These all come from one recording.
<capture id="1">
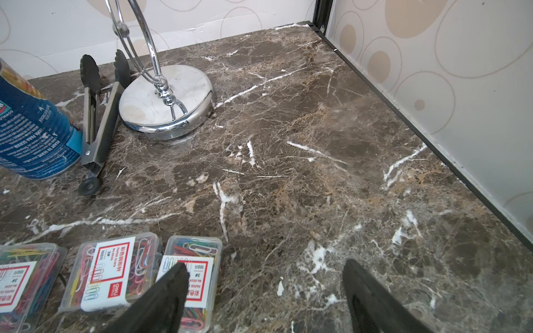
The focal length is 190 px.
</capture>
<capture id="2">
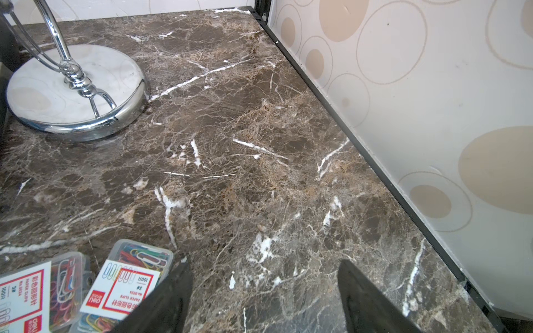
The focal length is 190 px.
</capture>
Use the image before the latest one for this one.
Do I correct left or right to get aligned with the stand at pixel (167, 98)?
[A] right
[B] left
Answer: [B] left
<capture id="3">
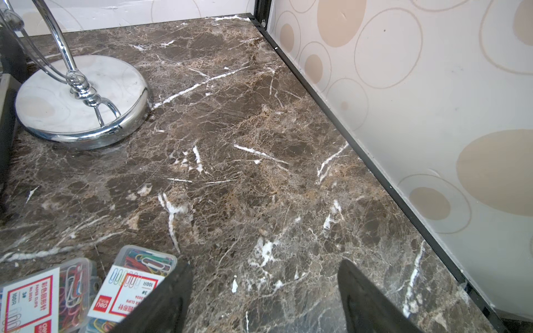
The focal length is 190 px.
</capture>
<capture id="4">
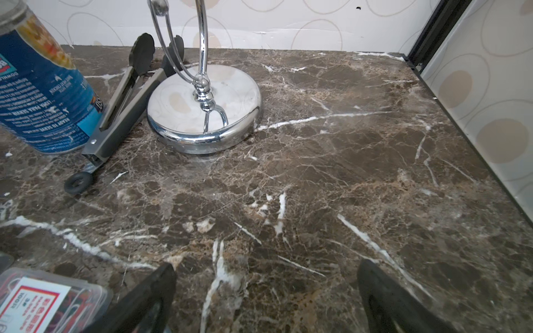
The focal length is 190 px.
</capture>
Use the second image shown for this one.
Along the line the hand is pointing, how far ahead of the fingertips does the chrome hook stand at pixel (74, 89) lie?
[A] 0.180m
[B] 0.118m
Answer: [A] 0.180m
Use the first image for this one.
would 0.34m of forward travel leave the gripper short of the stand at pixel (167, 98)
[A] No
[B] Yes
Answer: [A] No
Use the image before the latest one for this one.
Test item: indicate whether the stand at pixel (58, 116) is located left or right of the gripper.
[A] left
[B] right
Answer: [A] left
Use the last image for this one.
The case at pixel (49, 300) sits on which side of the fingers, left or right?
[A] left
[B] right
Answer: [A] left
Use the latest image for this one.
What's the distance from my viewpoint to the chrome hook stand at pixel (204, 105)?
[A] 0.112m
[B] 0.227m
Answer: [B] 0.227m
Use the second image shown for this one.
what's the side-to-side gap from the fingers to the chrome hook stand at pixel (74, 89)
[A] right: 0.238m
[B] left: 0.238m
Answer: [B] left: 0.238m
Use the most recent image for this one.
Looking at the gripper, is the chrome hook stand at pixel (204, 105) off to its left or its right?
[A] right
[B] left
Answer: [B] left
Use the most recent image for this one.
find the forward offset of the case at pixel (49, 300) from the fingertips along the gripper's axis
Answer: 0.006m
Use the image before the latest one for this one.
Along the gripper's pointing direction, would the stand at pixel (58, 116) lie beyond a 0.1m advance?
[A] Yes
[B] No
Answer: [A] Yes
